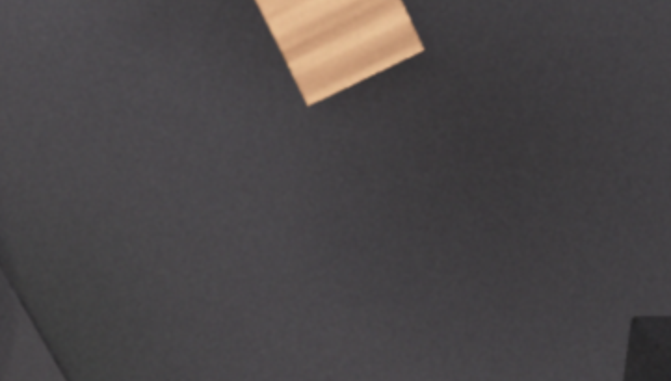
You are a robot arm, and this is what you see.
Operator: What is the distance between the camera and the cube at 335,13? (in inches)
Robot: 8.2 inches
Operator: Estimate depth: the point at 417,147. (in inches)
Robot: 9.6 inches
Operator: dist the point at 385,118 to the cube at 335,13? (in inches)
Robot: 1.6 inches
